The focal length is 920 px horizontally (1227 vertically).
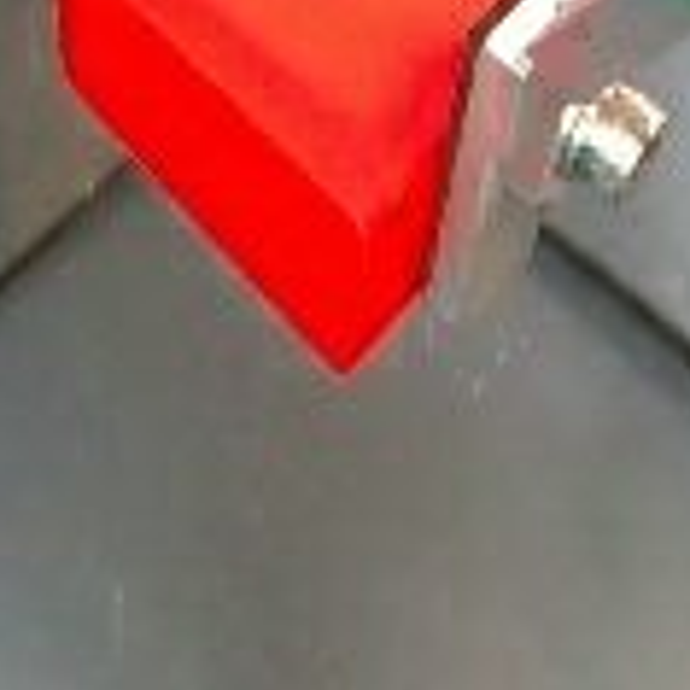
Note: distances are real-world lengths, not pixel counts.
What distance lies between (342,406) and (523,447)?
58mm

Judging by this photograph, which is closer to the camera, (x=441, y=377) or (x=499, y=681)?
(x=499, y=681)

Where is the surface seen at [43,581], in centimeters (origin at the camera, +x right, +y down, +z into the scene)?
(-8.5, 5.0, 25.5)

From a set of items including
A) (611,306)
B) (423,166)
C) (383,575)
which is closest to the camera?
(423,166)

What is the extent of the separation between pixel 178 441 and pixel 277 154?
0.17 m

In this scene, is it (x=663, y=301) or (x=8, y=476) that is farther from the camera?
(x=663, y=301)

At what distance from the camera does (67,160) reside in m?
0.30

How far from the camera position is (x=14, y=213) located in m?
0.29

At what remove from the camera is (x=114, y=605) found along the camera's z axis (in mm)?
255

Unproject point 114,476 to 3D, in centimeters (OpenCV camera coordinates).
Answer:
(-7.0, 3.0, 27.2)

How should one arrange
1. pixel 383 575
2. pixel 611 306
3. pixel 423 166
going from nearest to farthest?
pixel 423 166, pixel 383 575, pixel 611 306

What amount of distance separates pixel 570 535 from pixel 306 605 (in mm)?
83

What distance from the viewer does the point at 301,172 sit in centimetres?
12.0

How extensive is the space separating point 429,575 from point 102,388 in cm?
10.9

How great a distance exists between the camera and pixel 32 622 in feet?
0.82

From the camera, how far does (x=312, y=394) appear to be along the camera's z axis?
0.972 ft

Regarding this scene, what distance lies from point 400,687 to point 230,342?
98mm

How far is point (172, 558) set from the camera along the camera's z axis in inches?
10.41

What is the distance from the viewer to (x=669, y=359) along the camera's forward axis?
0.32m

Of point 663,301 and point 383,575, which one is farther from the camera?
point 663,301

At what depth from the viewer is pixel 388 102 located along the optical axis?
127 millimetres

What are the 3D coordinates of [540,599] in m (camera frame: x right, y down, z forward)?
(0.056, 0.055, 0.277)

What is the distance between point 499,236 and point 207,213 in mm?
44
